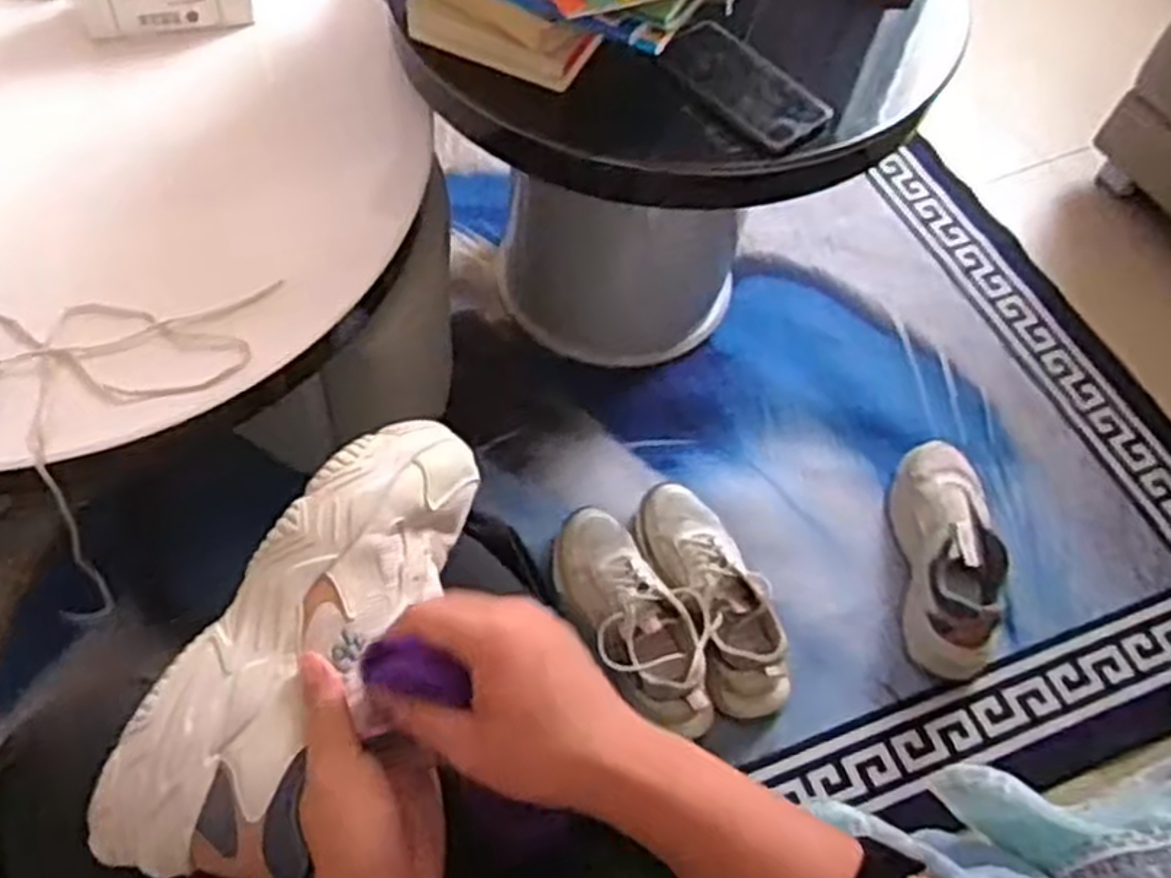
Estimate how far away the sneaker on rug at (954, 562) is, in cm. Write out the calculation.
Edge pixels: (936, 441), (965, 682)
Real span ≈ 29.0 cm
Apparent span = √((965 - 936)² + (682 - 441)²) = 243 px
Focal length ≈ 990 px
Depth = focal length · real span / apparent span = 990 · 29.0 / 243 = 118.1 cm
